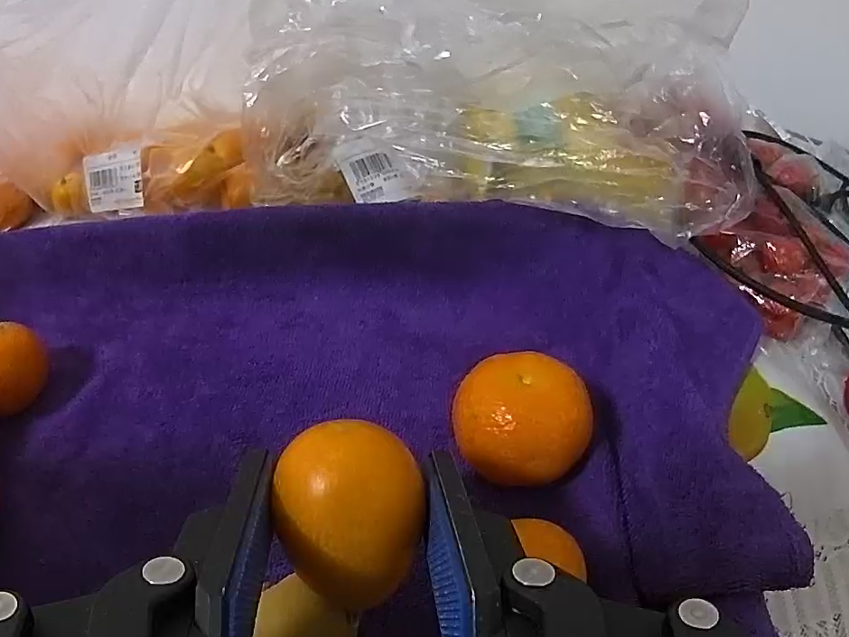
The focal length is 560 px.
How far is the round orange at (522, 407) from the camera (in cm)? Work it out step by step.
Physical size ≈ 3.8 cm
Endpoints: (522, 351), (522, 485)
Size in pixels = 485 - 351 = 134 px
Depth = focal length × physical size / size in pixels = 560 × 3.8 / 134 = 15.9 cm
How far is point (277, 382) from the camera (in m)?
0.202
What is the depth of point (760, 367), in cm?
17.6
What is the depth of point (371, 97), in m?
0.224
